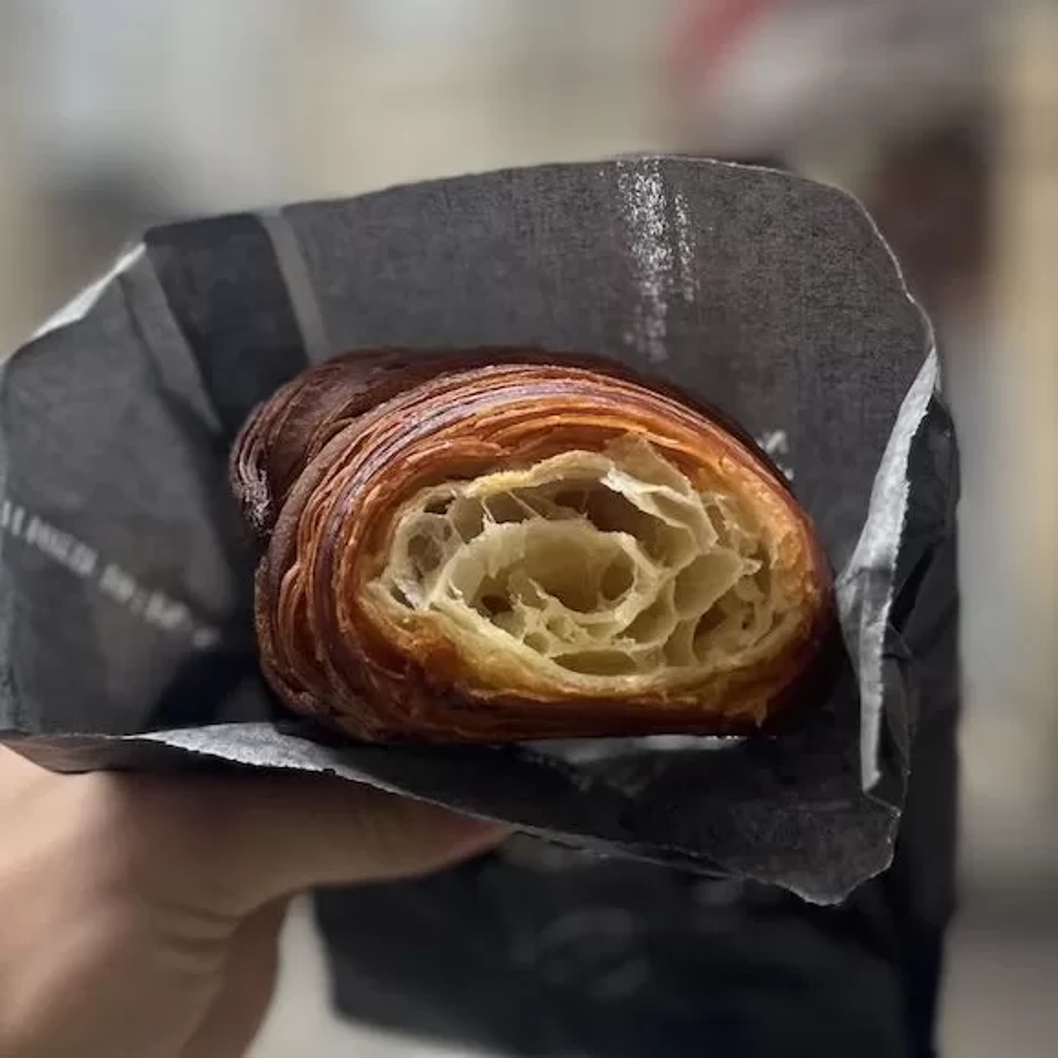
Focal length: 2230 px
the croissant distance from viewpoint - 0.339 metres
